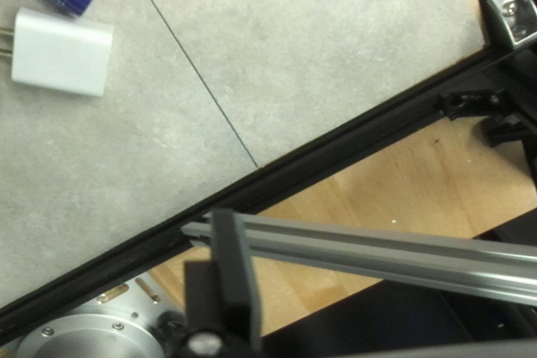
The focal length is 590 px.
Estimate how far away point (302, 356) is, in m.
0.554
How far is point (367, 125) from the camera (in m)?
0.384
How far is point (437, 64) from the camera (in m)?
0.374
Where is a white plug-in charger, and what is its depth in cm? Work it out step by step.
Position in the image: (58, 54)
Edges: (42, 86), (54, 16)
Apparent span = √((54 - 42)² + (86 - 16)²) = 71 px
Actual span ≈ 4.1 cm
Distance = focal length × actual span / apparent span = 590 × 4.1 / 71 = 34.1 cm
